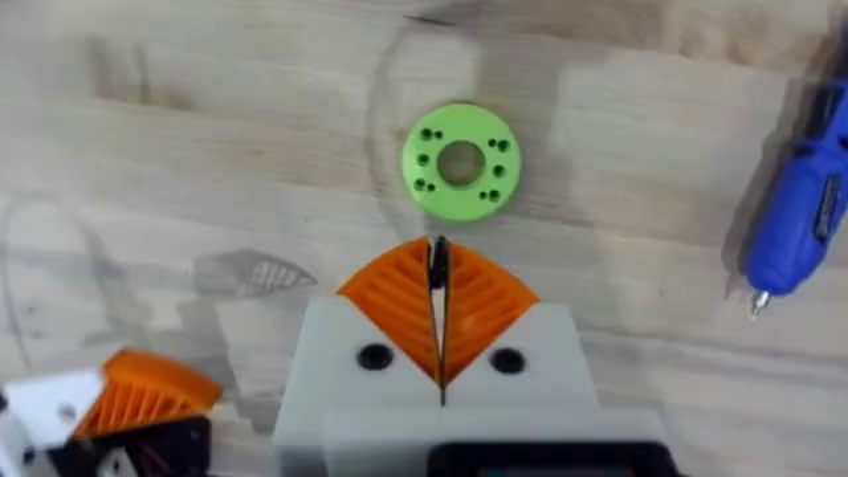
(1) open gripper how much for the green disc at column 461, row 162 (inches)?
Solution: The green disc at column 461, row 162: about 3.5 in.
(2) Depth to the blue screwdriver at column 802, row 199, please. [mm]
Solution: Close to 343 mm.
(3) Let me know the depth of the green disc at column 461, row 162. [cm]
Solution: About 37.9 cm.
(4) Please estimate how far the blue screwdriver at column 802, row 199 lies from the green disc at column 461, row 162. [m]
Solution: Estimated: 0.244 m.
